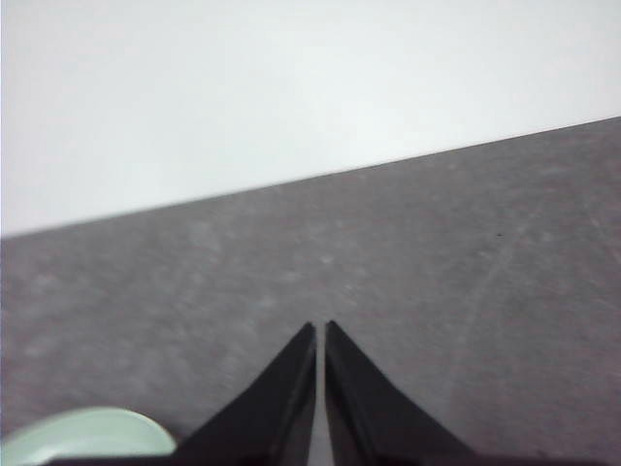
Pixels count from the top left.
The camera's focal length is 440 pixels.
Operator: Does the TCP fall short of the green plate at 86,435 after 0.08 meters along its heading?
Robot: yes
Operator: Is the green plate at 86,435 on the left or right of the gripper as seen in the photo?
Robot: left
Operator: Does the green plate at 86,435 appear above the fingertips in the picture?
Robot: no
